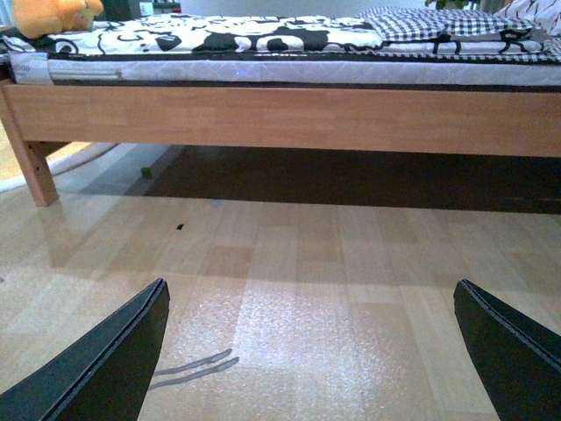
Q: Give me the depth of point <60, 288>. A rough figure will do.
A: Estimated at 0.88 meters.
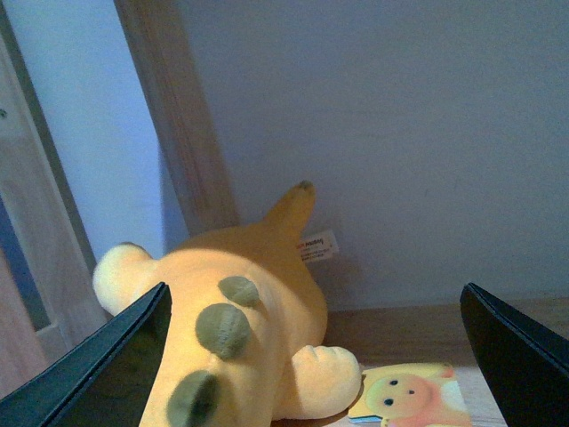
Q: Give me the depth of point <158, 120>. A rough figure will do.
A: Estimated at 0.36 meters.
